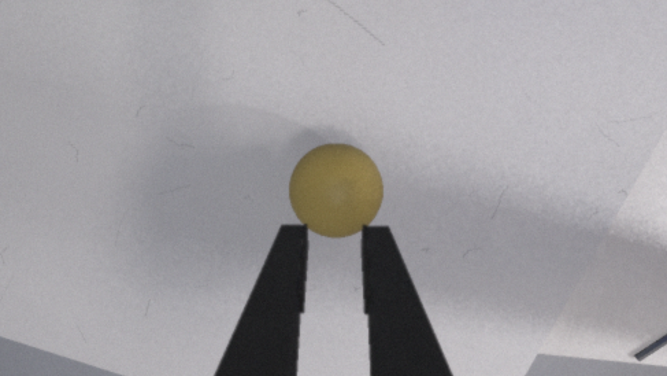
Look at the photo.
[request] quick q: the ball located at (336, 190) under 10 in from the cam? Reply YES or NO.
[reply] YES.
[request] What is the distance between the ball located at (336, 190) and point (512, 137), measured point to point in inches? Digits only.
[reply] 3.5
[request] What's the depth of point (648, 122) in this frame in inches? Digits only.
[reply] 7.5
[request] How far away does point (189, 358) sit from the point where this was shot in inches? Digits only.
[reply] 9.0
